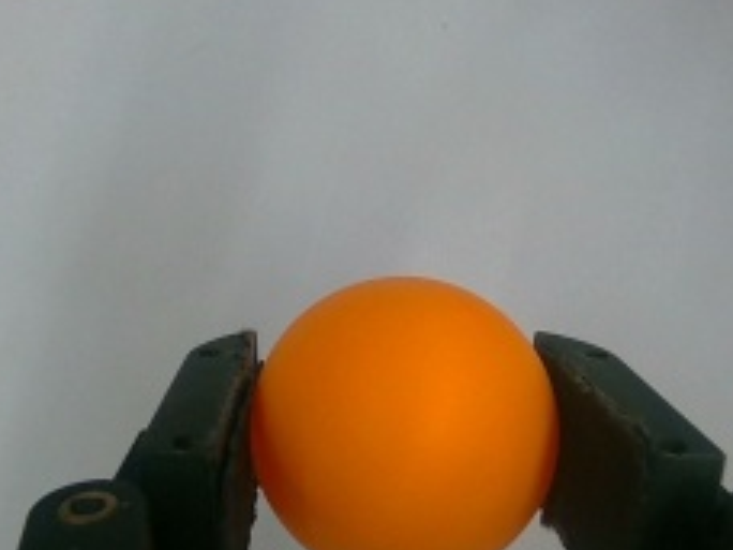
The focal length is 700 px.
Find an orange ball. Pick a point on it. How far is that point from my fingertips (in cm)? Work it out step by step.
Where the fingertips would meet: pixel (394, 390), depth ≈ 11.4 cm
Orange ball: pixel (403, 416), depth ≈ 7.4 cm
Ahead = object depth - fingertip depth = 7.4 - 11.4 = -4.0 cm
Right of the fingertips ≈ -0.2 cm
Down from the fingertips ≈ 0.0 cm
Straight-line distance = √(ahead² + right² + down²) = √((-4.0)² + (-0.2)² + 0.0²) = 4.0 cm
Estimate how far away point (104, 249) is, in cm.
24.5
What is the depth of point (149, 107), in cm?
25.3
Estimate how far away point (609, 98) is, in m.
0.233
